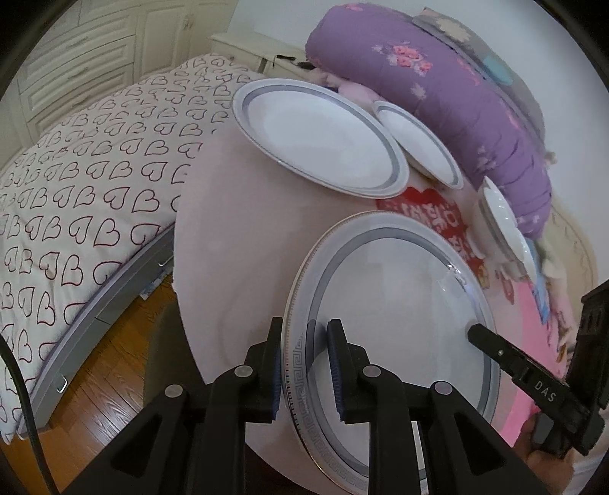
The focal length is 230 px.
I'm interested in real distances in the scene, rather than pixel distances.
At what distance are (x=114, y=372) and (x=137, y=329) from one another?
0.750 ft

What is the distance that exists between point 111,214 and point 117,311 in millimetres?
376

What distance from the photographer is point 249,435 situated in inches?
4.48

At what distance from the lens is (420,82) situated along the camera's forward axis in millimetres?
505

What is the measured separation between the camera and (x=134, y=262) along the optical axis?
0.687 metres

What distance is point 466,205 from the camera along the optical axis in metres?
0.403

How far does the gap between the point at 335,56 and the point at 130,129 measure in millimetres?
912

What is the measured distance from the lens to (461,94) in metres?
0.466

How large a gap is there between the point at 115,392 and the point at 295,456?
3.418ft

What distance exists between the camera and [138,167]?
752 millimetres

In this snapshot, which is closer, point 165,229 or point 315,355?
point 315,355

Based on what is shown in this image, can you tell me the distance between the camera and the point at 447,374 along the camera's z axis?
153 mm

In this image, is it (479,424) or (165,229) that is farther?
(165,229)

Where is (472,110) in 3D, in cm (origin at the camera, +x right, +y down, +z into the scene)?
(50.0, -45.5, 47.5)

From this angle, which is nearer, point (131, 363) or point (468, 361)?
point (468, 361)

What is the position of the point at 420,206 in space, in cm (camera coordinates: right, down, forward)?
(16.9, -8.6, 31.4)

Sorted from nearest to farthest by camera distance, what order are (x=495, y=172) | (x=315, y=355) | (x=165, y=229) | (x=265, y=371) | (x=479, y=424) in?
(x=479, y=424) < (x=265, y=371) < (x=315, y=355) < (x=495, y=172) < (x=165, y=229)

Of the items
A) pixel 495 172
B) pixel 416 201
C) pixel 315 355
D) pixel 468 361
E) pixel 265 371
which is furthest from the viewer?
pixel 495 172

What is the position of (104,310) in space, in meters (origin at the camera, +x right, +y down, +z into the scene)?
(-0.693, 0.152, 0.656)

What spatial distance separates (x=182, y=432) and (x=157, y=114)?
130.2cm

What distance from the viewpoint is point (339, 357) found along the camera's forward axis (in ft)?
0.281

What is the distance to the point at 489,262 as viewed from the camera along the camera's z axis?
35.2cm
